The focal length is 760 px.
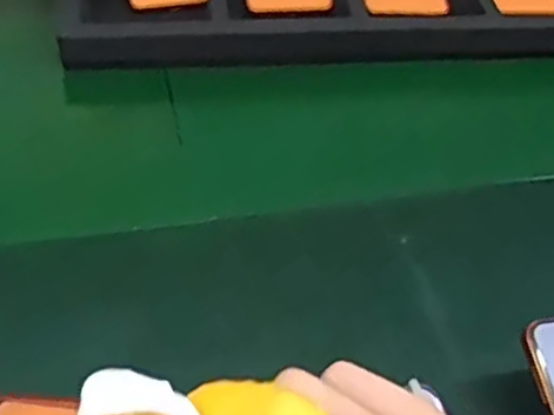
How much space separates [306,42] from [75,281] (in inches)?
11.83

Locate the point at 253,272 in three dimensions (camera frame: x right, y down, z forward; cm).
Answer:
(-1.4, 3.7, 43.9)

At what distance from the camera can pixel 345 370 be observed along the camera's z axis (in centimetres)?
23.2

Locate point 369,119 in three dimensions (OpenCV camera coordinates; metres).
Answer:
(0.080, -0.076, 0.659)

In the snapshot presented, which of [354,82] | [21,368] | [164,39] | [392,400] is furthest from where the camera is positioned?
[354,82]

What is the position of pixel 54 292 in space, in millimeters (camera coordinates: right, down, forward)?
(-115, 44, 394)

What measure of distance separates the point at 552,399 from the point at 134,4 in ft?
1.45

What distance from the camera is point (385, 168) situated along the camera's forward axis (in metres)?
0.67

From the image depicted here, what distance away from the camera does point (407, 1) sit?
634 millimetres

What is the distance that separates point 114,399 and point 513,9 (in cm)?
55.7

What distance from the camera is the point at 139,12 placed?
0.62 meters

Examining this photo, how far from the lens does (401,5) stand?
25.02 inches

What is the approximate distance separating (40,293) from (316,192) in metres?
0.32

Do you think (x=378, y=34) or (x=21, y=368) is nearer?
(x=21, y=368)

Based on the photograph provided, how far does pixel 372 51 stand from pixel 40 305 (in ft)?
1.18

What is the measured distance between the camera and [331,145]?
653 millimetres

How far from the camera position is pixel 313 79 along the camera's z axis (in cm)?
62.6

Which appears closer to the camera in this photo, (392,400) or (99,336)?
(392,400)

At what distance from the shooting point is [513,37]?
608 millimetres

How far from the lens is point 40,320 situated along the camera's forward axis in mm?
388

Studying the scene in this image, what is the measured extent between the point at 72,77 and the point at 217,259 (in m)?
0.22

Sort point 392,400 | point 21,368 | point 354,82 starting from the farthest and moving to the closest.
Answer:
point 354,82 > point 21,368 > point 392,400

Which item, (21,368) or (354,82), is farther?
(354,82)
